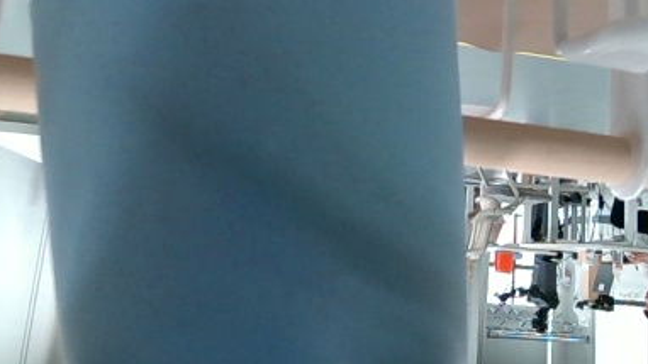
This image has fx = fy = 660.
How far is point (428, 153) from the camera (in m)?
0.101
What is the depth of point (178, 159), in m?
0.089
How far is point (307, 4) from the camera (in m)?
0.090
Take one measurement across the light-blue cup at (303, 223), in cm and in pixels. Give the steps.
Real span ≈ 6.5 cm
Endpoints: (52, 238), (463, 215)
Span in pixels = √((463 − 52)² + (238 − 215)²) = 412 px
